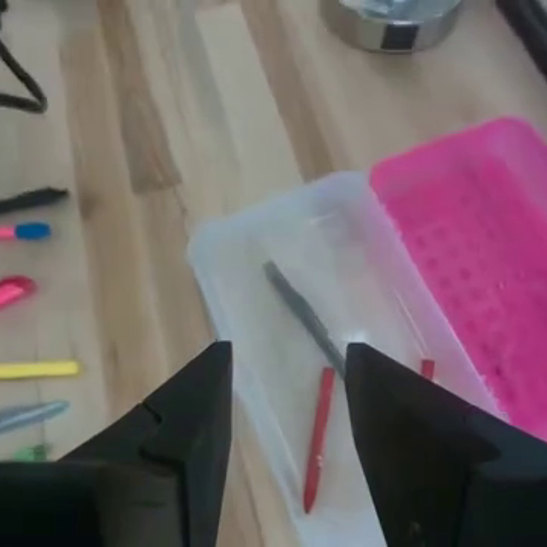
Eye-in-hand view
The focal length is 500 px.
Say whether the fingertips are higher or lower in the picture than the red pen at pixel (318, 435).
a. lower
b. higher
b
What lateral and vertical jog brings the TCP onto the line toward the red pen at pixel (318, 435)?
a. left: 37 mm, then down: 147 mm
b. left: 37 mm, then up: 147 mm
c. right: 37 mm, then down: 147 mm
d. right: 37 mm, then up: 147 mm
c
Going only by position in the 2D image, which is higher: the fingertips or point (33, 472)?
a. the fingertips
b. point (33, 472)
a
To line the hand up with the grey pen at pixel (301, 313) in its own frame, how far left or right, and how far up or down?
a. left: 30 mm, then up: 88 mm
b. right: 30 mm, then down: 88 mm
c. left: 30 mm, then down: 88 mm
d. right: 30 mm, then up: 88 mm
b
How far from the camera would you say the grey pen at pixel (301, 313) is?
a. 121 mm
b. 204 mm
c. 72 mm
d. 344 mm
d
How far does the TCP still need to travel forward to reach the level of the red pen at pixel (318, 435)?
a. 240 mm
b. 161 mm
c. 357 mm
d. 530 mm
b
